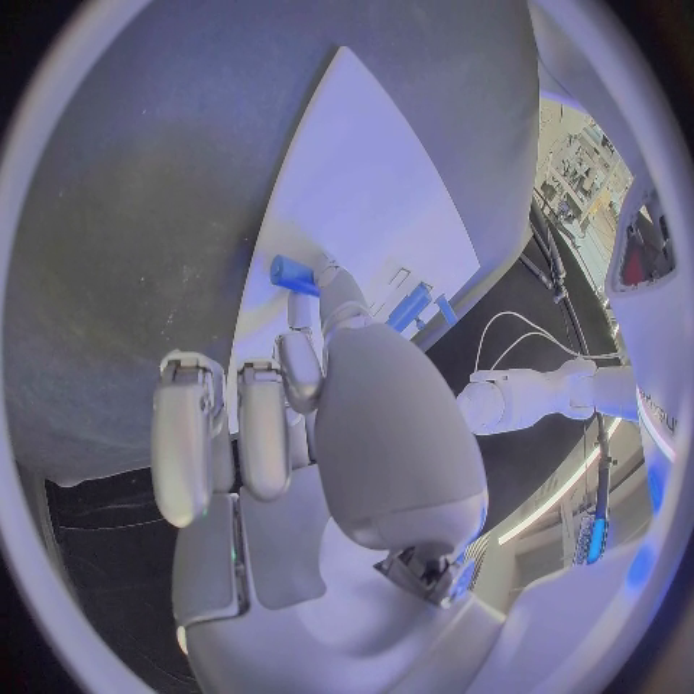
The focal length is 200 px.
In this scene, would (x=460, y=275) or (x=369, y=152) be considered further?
(x=460, y=275)

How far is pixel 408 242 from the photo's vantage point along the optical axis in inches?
6.16

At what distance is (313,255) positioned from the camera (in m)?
0.119

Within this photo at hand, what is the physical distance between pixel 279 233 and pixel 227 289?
45 millimetres

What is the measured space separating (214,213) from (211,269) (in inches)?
1.12

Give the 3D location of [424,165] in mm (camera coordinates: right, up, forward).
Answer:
(55, 95, 101)

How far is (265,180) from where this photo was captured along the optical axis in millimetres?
74

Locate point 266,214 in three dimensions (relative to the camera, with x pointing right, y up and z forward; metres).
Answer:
(-0.036, 0.052, 0.085)

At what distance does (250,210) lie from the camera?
0.267 feet

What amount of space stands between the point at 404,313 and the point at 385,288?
4.1 cm

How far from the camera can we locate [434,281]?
0.813 feet

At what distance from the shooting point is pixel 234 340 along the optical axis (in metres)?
0.140

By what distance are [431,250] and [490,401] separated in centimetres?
29.0

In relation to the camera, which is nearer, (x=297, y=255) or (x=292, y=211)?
(x=292, y=211)

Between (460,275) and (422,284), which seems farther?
(460,275)

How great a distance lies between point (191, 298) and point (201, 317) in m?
0.016

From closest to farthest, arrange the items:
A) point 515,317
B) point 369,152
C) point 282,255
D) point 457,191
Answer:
point 369,152 → point 282,255 → point 457,191 → point 515,317

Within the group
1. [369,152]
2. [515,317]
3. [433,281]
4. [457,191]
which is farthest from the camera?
[515,317]

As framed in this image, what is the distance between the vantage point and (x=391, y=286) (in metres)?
0.174

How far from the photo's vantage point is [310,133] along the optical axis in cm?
6.4

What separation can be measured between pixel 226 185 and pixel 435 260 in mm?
217

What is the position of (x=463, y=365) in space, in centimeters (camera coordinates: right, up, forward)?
(49.9, -6.2, 69.9)

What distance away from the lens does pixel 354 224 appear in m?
0.116
